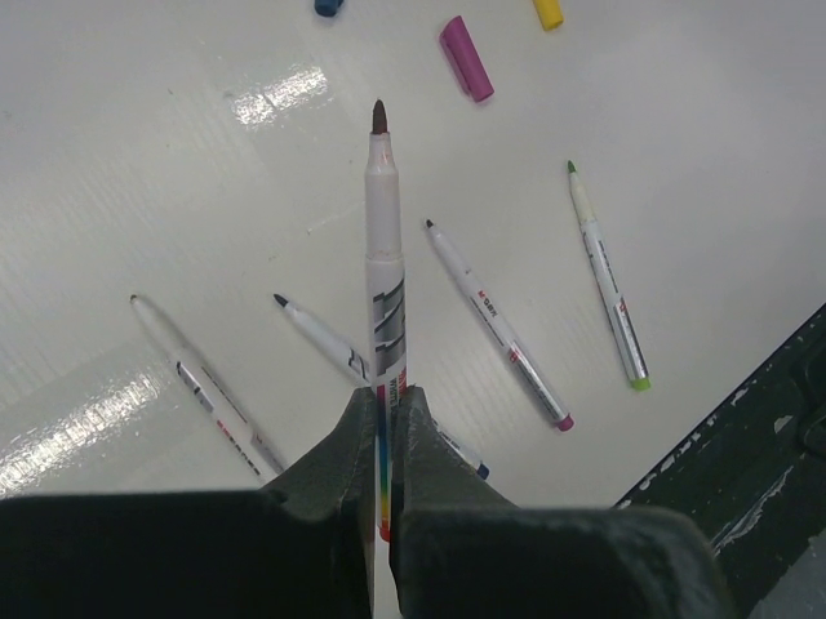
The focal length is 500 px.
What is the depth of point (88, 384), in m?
0.201
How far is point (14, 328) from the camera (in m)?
0.195
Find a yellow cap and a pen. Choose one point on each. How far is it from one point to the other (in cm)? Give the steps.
Yellow cap: at (551, 22), depth ≈ 27.4 cm
Pen: at (454, 263), depth ≈ 25.1 cm
Gap in the image plane ≈ 14.7 cm
Depth gap = 27.4 - 25.1 = 2.3 cm
Distance = √(gap in the image plane² + depth gap²) = √(14.7² + 2.3²) = 14.9 cm
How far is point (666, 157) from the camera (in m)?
0.303
